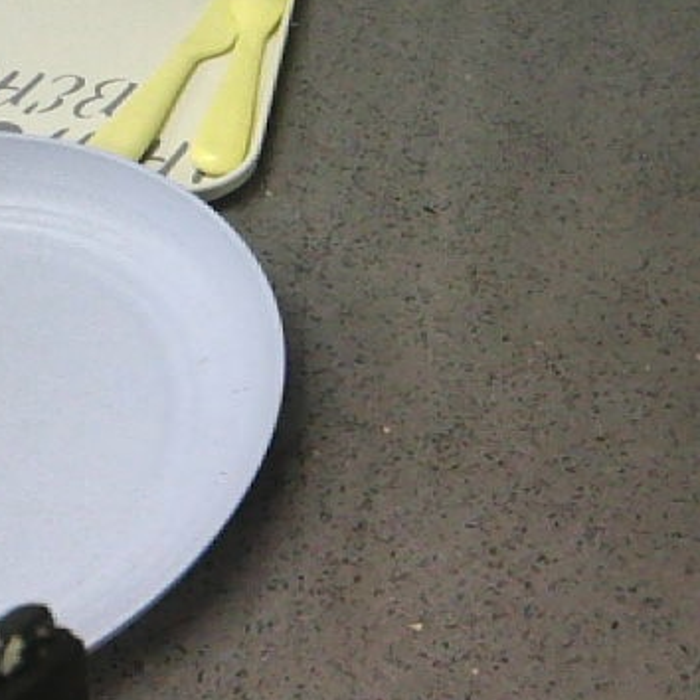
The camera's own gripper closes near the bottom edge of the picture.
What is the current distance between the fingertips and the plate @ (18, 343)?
Estimated at 10.3 in.
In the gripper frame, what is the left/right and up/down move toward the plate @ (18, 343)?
It's 5.1 in to the left and 1.1 in down in the gripper's frame.
